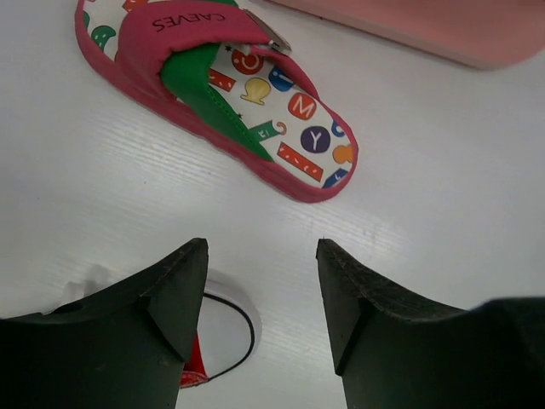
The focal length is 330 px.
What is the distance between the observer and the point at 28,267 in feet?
0.867

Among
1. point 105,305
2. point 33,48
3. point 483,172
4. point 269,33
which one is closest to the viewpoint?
point 105,305

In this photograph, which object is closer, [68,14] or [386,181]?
[68,14]

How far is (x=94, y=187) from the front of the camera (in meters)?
0.275

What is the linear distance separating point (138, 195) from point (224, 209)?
0.074m

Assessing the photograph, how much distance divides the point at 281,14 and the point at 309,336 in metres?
0.305

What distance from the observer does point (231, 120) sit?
23.1 cm

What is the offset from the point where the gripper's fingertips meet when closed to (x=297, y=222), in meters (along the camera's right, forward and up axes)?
(0.027, 0.166, 0.003)

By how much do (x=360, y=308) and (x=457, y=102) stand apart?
0.355 metres

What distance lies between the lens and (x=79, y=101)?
271mm

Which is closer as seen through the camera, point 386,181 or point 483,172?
point 386,181

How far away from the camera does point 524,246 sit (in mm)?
379

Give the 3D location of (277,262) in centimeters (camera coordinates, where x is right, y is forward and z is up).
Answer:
(0.2, 31.2, -4.9)

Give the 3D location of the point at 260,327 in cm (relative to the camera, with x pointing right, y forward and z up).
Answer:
(-1.3, 29.3, -10.4)

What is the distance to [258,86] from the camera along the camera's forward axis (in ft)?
0.884

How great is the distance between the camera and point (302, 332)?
0.319m

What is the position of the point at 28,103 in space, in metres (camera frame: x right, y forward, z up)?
(-0.197, 0.263, 0.084)

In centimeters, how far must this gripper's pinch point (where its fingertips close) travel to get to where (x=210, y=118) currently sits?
12.8

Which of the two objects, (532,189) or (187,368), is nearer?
(187,368)

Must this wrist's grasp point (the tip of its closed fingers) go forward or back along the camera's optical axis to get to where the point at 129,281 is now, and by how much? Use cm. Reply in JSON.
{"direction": "back", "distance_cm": 5.4}

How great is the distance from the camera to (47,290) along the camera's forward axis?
0.267 meters

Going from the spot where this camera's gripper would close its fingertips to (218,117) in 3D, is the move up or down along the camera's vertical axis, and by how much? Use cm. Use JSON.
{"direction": "up", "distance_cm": 8.1}

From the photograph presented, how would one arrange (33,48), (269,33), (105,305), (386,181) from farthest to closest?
(386,181) → (33,48) → (269,33) → (105,305)

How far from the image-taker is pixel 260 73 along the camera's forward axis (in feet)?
0.886

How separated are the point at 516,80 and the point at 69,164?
0.465m

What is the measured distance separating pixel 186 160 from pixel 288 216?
10.4cm

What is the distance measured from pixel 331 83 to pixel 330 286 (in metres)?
0.254
